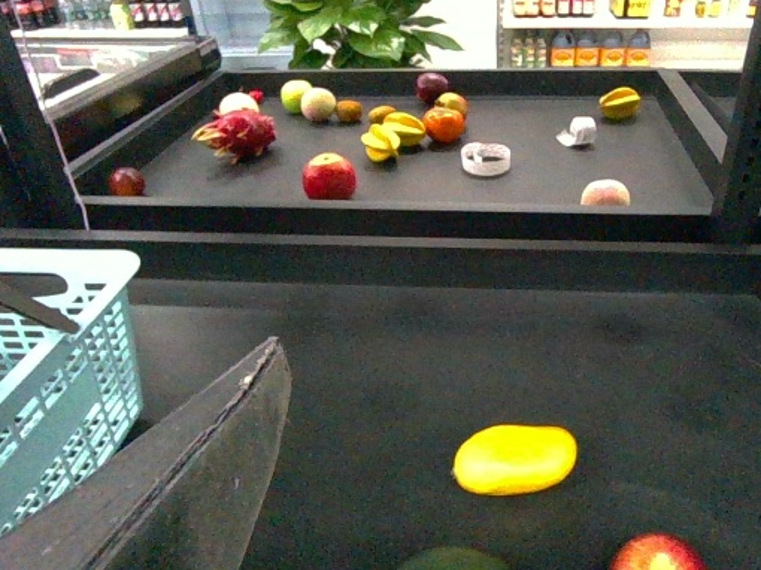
the mango located at <506, 458> tip-to-tip length: 11.6 centimeters
the mango located at <506, 458> est. width: 6.1 centimeters
the mango located at <506, 458> depth value: 56.0 centimeters
estimated 3D distance, the basket located at <66, 390> to the mango located at <506, 458>: 38.6 centimeters
